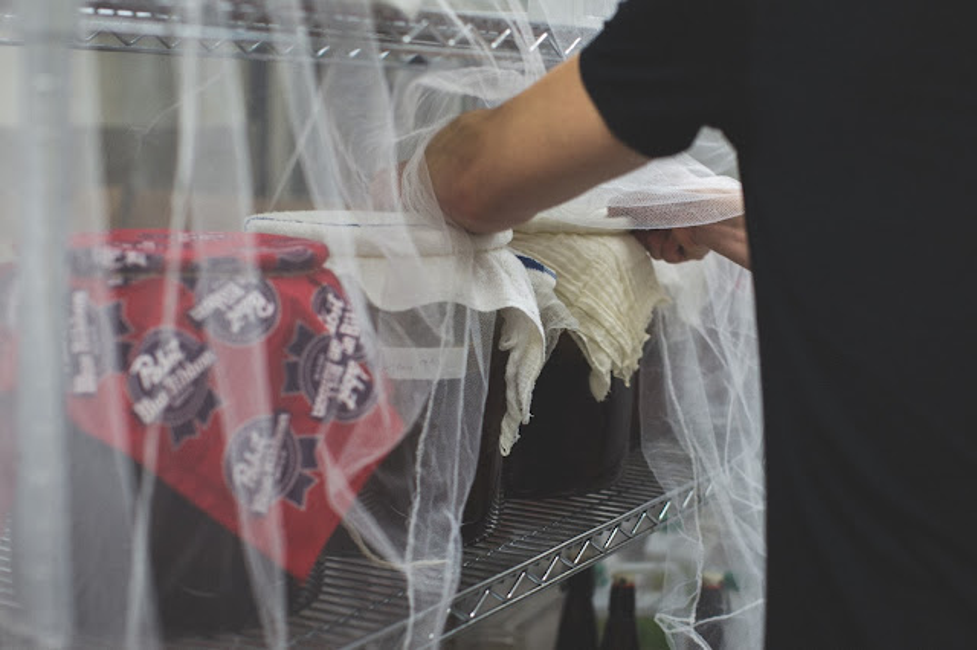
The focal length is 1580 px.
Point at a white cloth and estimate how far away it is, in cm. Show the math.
Position in the image: (434, 278)
Edge pixels: (263, 214), (544, 348)
Span in pixels = sqrt((544 - 263)^2 + (348 - 214)^2) = 311 px
Actual span ≈ 36.0 cm
Depth = focal length * actual span / span in pixels = 1580 * 36.0 / 311 = 182.9 cm
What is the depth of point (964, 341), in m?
1.51
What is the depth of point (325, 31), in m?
1.67
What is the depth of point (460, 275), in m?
1.86
